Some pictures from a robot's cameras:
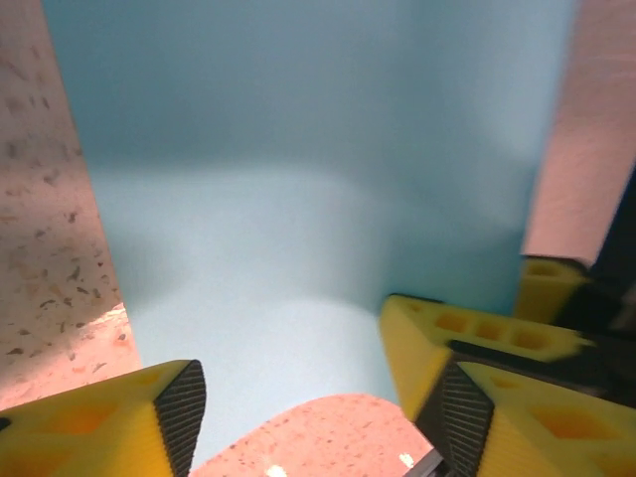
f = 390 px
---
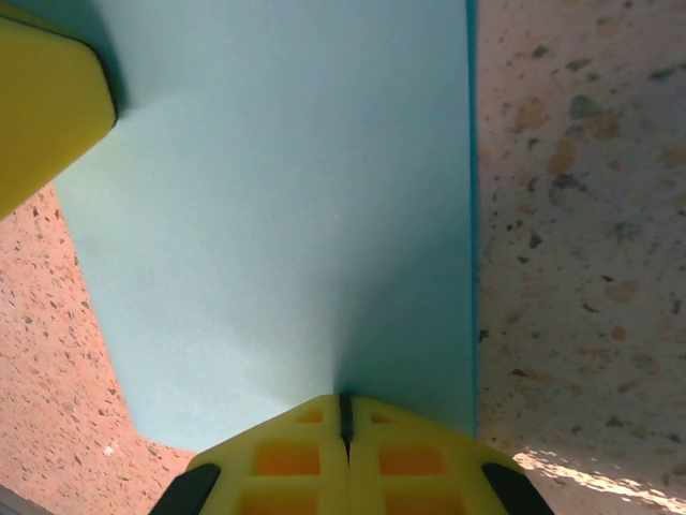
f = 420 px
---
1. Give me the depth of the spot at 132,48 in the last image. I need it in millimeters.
about 74 millimetres
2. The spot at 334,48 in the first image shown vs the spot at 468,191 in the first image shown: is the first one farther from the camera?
nope
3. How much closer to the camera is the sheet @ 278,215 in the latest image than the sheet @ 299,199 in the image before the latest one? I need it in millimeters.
51 millimetres
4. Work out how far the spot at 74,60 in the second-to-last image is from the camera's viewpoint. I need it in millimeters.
about 78 millimetres
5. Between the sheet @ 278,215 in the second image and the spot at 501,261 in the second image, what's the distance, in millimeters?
about 39 millimetres
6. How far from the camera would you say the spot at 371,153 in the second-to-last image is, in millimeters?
about 133 millimetres
